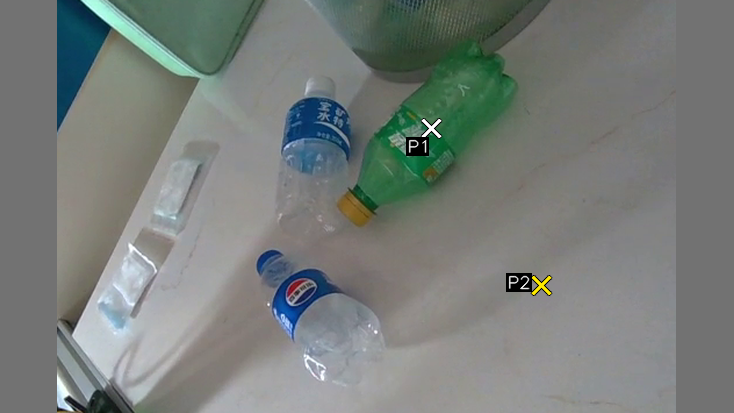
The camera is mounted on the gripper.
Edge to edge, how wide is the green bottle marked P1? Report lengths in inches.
2.3 inches
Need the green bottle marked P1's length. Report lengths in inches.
6.3 inches
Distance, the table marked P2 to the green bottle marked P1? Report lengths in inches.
5.3 inches
